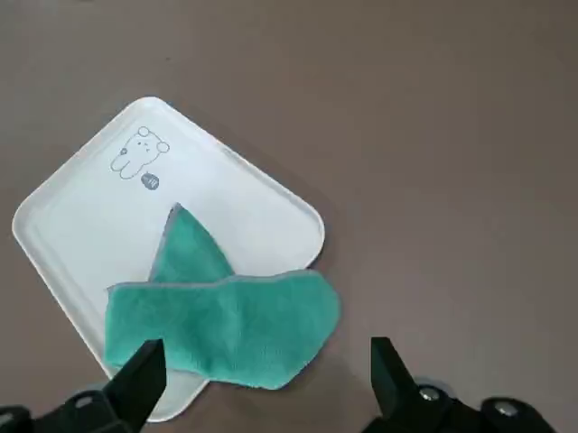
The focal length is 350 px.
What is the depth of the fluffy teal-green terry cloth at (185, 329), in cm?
28.0
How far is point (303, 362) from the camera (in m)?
0.249
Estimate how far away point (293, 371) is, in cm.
24.5
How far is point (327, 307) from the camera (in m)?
0.272
